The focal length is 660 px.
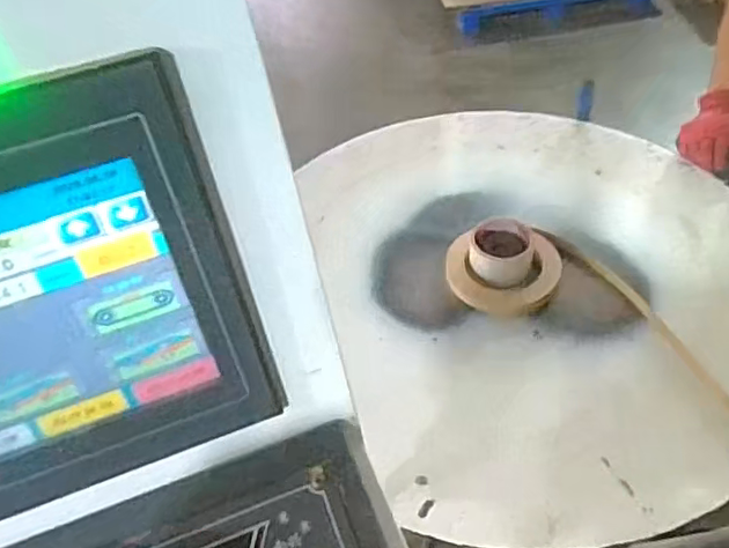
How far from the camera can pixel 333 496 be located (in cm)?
36.0

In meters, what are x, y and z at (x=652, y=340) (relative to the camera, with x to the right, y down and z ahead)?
(0.355, 0.082, 0.822)

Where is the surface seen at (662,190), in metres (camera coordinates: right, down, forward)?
(0.462, -0.130, 1.030)

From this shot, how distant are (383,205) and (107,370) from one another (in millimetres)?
716

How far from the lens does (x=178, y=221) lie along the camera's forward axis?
11.10 inches

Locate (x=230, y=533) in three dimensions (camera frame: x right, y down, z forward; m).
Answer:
(-0.071, 0.138, 0.354)

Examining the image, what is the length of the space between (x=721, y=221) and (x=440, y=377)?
494mm

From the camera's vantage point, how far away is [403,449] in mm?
752

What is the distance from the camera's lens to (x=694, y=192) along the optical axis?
1015 millimetres

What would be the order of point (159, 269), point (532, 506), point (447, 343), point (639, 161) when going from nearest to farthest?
1. point (159, 269)
2. point (532, 506)
3. point (447, 343)
4. point (639, 161)

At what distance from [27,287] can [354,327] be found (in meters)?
0.592

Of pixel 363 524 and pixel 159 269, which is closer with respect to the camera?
pixel 159 269

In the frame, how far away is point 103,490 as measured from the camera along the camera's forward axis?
36.7 cm

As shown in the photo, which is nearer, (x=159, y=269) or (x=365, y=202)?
(x=159, y=269)

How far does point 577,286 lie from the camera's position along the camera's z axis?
0.891m

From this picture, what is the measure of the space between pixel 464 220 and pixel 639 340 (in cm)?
31.0

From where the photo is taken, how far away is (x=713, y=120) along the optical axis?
40.89 inches

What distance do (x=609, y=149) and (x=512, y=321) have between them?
42.1 cm

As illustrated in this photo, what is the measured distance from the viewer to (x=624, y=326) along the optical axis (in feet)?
2.762

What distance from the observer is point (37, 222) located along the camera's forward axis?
267 millimetres

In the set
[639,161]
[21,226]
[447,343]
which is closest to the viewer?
[21,226]

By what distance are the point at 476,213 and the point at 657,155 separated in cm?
33.5

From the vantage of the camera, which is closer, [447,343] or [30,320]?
[30,320]
